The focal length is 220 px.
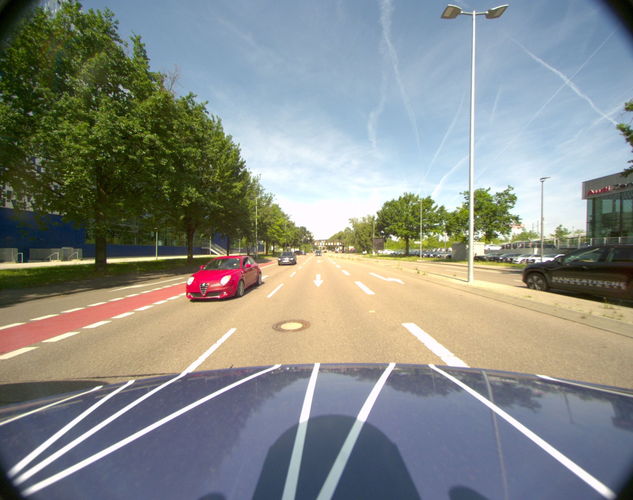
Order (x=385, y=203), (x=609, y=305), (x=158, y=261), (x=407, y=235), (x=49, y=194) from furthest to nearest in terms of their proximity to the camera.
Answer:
(x=385, y=203)
(x=407, y=235)
(x=158, y=261)
(x=49, y=194)
(x=609, y=305)

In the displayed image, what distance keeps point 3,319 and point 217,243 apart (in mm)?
57791

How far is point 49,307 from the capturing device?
7.39 m

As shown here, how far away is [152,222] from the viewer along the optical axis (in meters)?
24.1

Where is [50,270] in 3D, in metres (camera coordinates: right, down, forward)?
(-18.61, 1.27, 15.46)

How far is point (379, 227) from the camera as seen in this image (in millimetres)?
48349

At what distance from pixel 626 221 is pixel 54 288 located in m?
77.5

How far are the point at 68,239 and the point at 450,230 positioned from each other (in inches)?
1727

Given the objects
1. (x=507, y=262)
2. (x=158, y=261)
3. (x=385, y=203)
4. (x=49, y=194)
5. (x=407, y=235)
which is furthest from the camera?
(x=385, y=203)

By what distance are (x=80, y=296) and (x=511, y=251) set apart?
58.3 m

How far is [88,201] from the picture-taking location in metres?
13.2

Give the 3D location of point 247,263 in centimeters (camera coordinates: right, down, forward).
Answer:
(-296, 47, 938)

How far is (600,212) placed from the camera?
42.8 metres

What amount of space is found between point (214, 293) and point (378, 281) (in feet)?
24.7

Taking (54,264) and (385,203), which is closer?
(54,264)

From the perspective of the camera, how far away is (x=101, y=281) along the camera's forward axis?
41.9ft

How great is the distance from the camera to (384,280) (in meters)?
11.3

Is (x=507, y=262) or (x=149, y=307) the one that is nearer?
(x=149, y=307)

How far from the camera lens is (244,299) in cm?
801

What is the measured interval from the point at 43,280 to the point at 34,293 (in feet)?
11.2

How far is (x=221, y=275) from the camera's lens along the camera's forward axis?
7.46 m

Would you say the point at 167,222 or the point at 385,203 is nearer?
the point at 167,222

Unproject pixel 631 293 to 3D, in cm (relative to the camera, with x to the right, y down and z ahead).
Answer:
(713, 94, 505)
